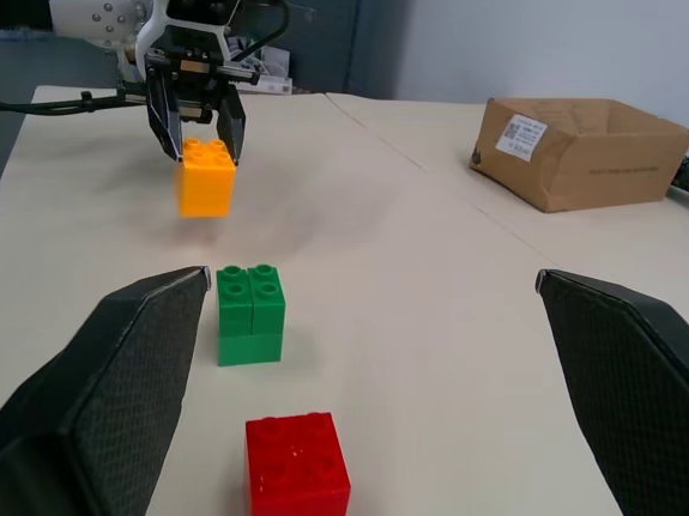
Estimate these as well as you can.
Between the spot at pixel 146,70 and the spot at pixel 334,331, the one lying at greater depth is the spot at pixel 146,70.
The depth of the spot at pixel 581,212 is 49.9 centimeters.
Measured from the camera, the spot at pixel 343,376 is 23.9 centimeters away.
Comparing the spot at pixel 561,175 and the spot at pixel 58,24, the smaller distance from the camera belongs to the spot at pixel 58,24.
The image puts the spot at pixel 463,165 at a depth of 56.4 centimeters.
